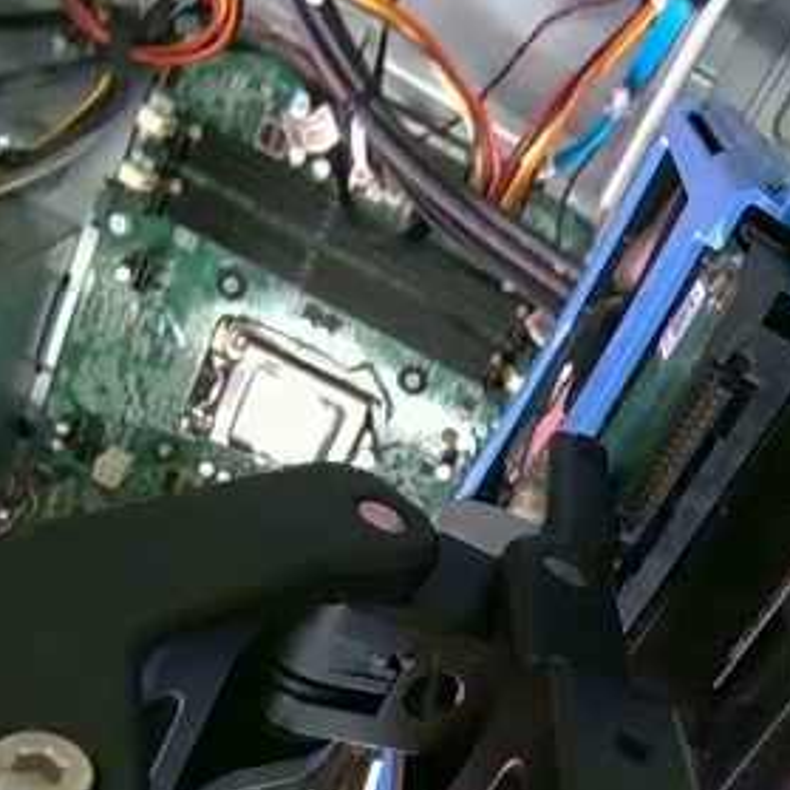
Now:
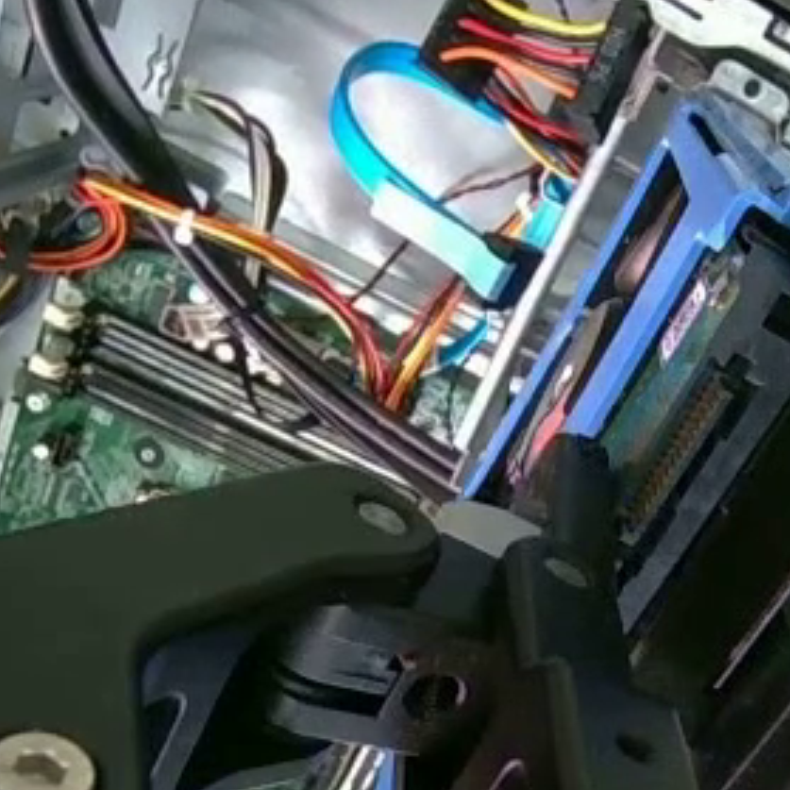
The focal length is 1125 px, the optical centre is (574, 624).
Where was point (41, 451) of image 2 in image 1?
[122, 273]
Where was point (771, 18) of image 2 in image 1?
out of view
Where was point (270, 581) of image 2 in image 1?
on the gripper
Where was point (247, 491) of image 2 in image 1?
on the gripper
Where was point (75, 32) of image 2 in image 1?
out of view
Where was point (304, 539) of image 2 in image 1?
on the gripper
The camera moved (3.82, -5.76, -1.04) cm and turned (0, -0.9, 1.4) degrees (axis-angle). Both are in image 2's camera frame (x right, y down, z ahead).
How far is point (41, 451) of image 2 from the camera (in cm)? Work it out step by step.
Same point in image 1: (122, 273)
Lens distortion: small
Corrected for the turn = (122, 273) rotated by (0, 0.9, -1.4) degrees = (134, 286)
Disparity in y = 286 - 451 = -165 px
Pixels from centre = 286 - 624 = -338 px
Depth = (focal length * move down - pixels from centre * move ahead) / disparity = (1125 * (-5.76) - (-338) * (-1.04)) / (-165) = (-6480 - 351.52) / (-165) = -6831.52 / (-165) = 41.4 cm
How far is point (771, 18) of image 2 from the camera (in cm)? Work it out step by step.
Same point in image 1: out of view, so can't triangulate
Depth by eye: about 21.2 cm
